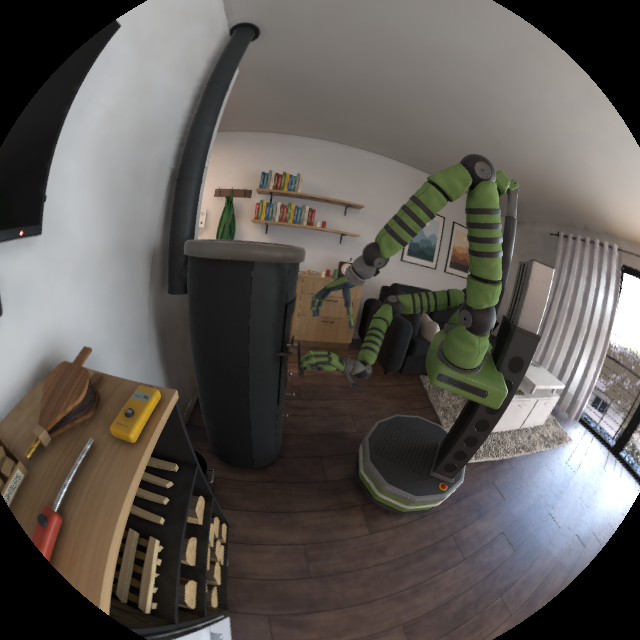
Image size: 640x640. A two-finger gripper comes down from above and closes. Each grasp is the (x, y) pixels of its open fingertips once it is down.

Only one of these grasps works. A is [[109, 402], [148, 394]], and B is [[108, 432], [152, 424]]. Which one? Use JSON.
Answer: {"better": "B", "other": "finger_hits_object"}

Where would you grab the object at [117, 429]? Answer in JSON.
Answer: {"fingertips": [[118, 410], [157, 421]]}

